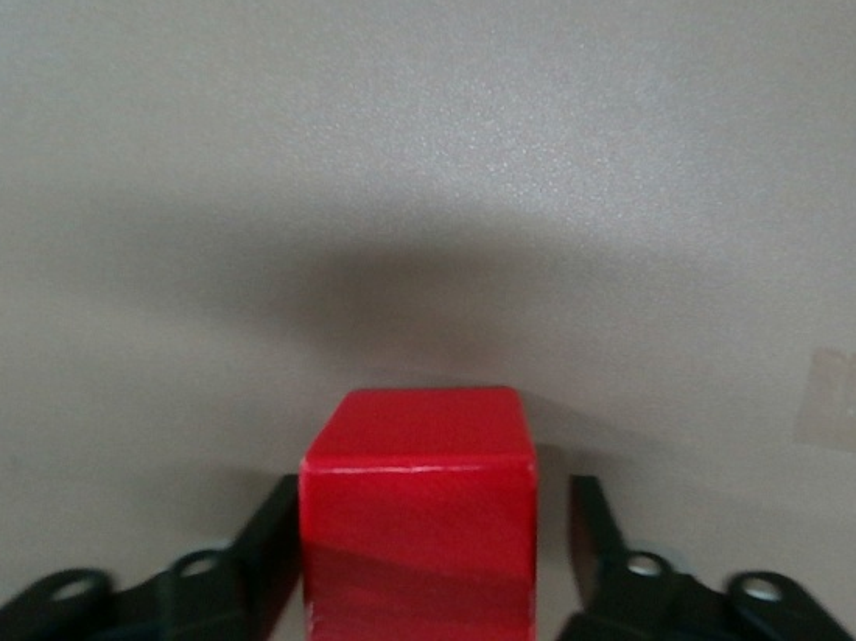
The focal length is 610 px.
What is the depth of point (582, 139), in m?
0.165
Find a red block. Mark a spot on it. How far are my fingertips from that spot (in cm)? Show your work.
Where the fingertips would meet: at (440, 502), depth: about 16.4 cm
Red block: at (416, 476), depth: about 12.2 cm
Ahead = object depth - fingertip depth = 12.2 - 16.4 = -4.2 cm
Right of the fingertips: about -0.2 cm
Down from the fingertips: about -2.1 cm
Total distance = sqrt(ahead^2 + right^2 + down^2) = sqrt((-4.2)^2 + (-0.2)^2 + (-2.1)^2) = 4.7 cm
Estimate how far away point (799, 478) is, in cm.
17.9
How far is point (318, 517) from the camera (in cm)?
12.3
